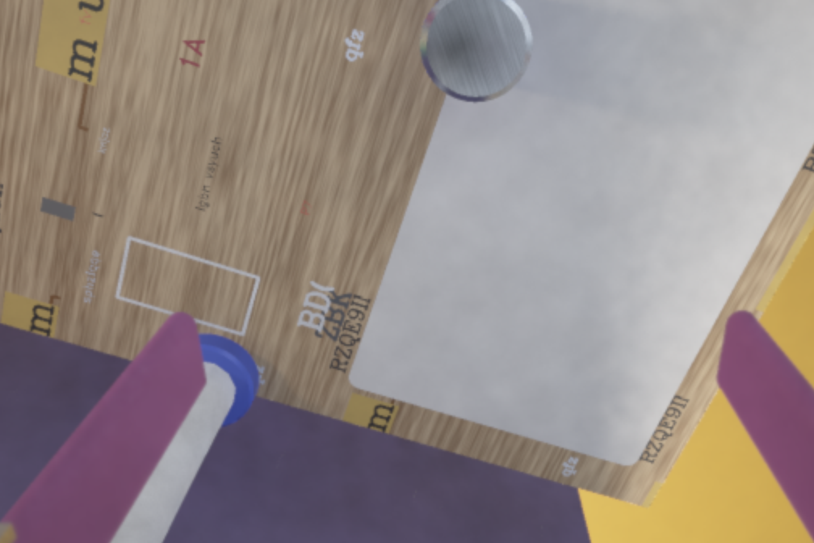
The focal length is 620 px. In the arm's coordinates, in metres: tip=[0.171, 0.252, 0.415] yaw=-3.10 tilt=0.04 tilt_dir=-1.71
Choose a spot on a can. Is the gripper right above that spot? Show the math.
Can: pixel (475, 44)
Going straight down, the gripper lands at: (457, 74)
Gap right in the image ≈ 0.010 m
Gap up in the image ≈ 0.033 m
Image right, in the arm's axes = (cos(yaw), sin(yaw)) = (cos(-3.10), sin(-3.10)) = (-0.999, -0.042)
Image up, in the arm's axes = (-sin(yaw), cos(yaw)) = (0.042, -0.999)
Move = gap right · image right + gap up · image up = 0.010 · (-0.999, -0.042) + 0.033 · (0.042, -0.999) = (-0.009, -0.033) m
Goal = tip + move = (0.171, 0.252) + (-0.009, -0.033) = (0.162, 0.219) m
Distance to move = √((-0.009)² + (-0.033)²) = 0.034 m
Lined up (within 0.02 m)? 0.034 ≥ 0.02, so no
